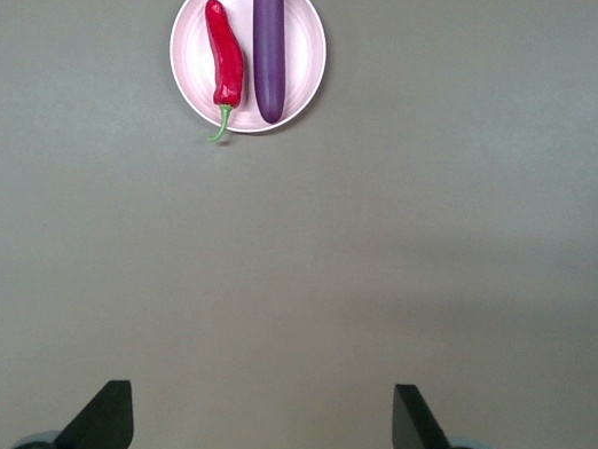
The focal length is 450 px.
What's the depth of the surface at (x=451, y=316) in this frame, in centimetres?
63.6

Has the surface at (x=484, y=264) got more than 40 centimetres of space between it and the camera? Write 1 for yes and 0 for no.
1

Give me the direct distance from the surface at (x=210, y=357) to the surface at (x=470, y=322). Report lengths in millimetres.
381

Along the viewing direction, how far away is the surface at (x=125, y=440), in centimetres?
14.3

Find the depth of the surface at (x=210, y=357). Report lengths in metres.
0.640

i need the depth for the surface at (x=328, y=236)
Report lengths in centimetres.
62.2

